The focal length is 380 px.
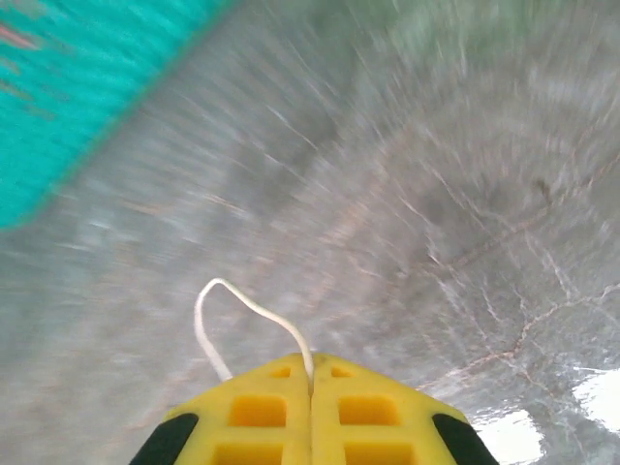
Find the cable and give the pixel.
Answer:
[254, 307]

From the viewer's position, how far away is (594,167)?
0.12m

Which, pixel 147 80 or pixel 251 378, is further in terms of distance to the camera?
pixel 147 80

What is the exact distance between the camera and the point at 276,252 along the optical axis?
0.16m

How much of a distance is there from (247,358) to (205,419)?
0.11 m

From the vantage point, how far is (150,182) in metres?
0.18

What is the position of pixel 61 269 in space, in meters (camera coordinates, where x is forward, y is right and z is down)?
(0.208, -0.140, 0.022)

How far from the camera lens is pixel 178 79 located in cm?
17.4

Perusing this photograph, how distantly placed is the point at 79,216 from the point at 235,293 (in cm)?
10.3

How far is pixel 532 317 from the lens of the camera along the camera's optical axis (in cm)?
12.8

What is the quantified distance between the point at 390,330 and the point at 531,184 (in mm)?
72

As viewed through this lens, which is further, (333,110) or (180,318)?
(180,318)

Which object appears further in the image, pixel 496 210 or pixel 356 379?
pixel 496 210

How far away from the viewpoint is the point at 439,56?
13.4 cm

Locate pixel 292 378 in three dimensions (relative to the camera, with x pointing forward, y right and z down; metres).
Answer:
(0.077, -0.004, 0.030)

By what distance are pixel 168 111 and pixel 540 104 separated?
153mm

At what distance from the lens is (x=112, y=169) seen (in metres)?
0.19

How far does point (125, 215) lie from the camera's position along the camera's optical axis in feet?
0.62
